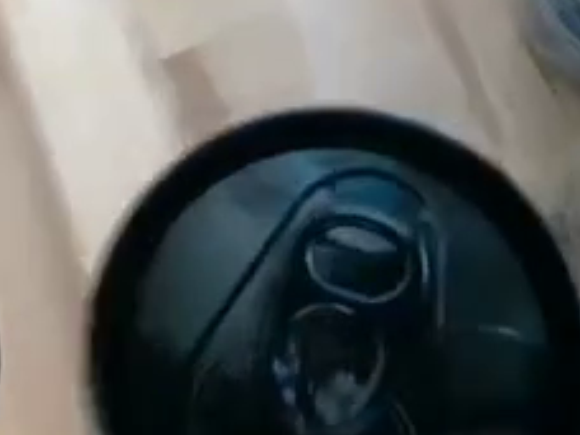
Operator: So which is further, pixel (x=515, y=372) or pixel (x=532, y=24)?
Robot: It would be pixel (x=532, y=24).
Operator: What's the range from the camera to pixel (x=446, y=311)?
Robot: About 96 mm.
Operator: Find the depth of pixel (x=186, y=133).
Robot: 252 mm.
